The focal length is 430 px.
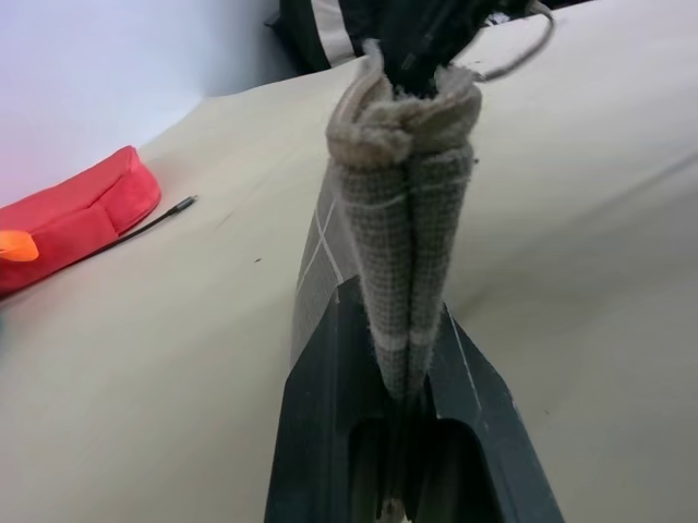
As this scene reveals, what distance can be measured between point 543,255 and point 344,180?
0.595 ft

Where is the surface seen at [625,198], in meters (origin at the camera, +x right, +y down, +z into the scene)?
(0.148, -0.034, 0.224)

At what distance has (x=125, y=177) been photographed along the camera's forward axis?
458 mm

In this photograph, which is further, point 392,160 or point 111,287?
point 111,287

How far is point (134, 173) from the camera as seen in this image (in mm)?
465

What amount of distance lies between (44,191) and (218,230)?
14.56 inches

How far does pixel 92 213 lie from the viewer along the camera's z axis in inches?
16.95

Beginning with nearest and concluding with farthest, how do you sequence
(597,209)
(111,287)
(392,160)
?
(392,160), (597,209), (111,287)

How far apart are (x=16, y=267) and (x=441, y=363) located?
0.46 meters

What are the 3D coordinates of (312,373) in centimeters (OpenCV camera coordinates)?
(-0.5, 1.6, 6.4)

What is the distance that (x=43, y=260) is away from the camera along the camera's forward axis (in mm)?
414

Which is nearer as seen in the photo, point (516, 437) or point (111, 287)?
point (516, 437)

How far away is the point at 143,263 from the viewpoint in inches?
15.01

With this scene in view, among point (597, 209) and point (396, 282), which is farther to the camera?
point (597, 209)

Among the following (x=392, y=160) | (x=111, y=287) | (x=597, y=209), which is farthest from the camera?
(x=111, y=287)

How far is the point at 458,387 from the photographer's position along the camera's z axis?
0.06 metres

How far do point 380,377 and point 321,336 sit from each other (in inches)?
0.48

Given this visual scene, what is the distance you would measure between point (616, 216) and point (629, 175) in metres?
0.04

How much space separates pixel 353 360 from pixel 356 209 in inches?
0.90

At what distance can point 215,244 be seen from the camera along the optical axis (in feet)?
1.19

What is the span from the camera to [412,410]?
0.203 feet

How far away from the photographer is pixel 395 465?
2.52 inches

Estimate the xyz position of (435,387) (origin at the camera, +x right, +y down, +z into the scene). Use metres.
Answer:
(0.013, 0.017, 0.060)
